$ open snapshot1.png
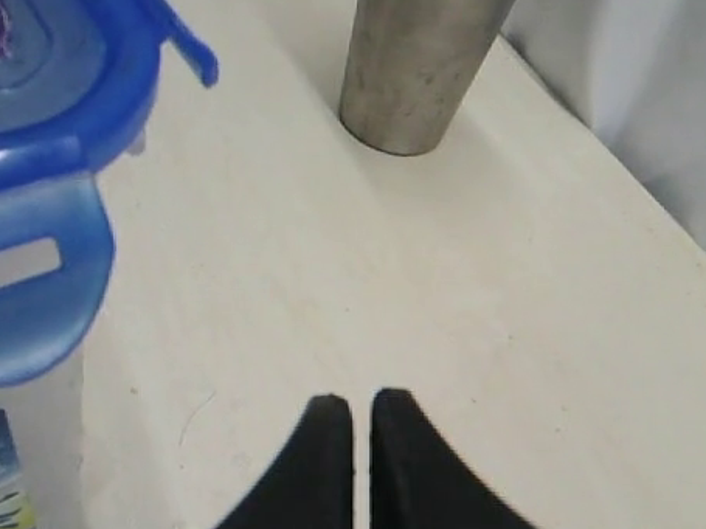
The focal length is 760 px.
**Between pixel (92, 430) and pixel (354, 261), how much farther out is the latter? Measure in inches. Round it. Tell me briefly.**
Close to 3 inches.

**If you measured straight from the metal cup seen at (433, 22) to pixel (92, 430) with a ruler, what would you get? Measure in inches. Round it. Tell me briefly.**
Estimated: 9 inches.

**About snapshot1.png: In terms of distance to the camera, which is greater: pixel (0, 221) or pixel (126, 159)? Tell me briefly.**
Pixel (126, 159), by depth.

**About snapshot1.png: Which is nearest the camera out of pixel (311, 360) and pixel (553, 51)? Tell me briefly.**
It looks like pixel (311, 360) is nearer.

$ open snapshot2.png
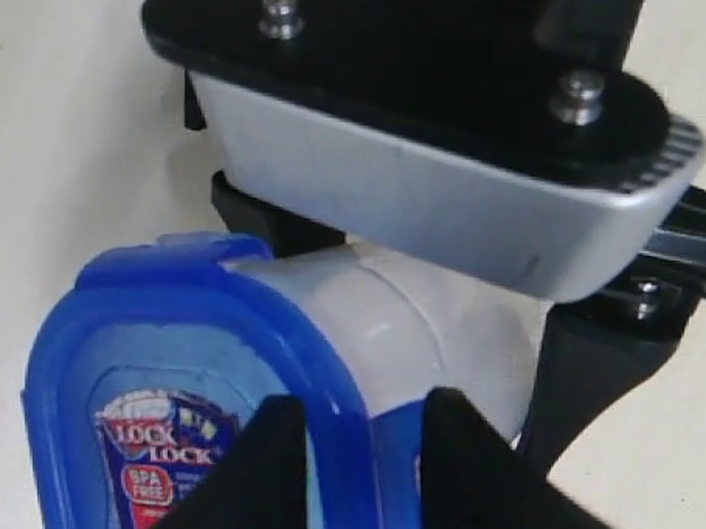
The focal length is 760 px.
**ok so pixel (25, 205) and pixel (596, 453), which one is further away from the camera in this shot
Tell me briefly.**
It's pixel (596, 453).

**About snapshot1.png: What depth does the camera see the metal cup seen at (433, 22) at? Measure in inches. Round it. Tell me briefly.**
Approximately 14 inches.

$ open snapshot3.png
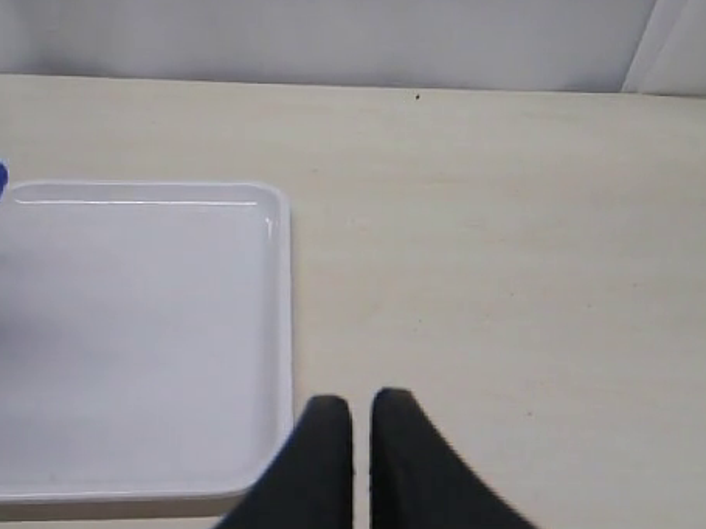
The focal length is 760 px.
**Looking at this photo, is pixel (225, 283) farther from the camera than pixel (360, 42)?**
no

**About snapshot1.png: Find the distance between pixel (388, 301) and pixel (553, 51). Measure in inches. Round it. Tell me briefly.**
I'd say 9 inches.

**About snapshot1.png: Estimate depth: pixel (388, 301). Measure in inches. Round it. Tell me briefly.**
It's about 14 inches away.

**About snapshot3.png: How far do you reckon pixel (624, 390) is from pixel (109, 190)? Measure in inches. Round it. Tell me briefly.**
~14 inches

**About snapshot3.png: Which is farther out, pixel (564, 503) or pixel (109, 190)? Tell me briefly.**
Pixel (109, 190), by depth.

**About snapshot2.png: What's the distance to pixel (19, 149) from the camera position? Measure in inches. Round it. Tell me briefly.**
9 inches from the camera.

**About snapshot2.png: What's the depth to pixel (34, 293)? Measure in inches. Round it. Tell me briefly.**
Around 10 inches.

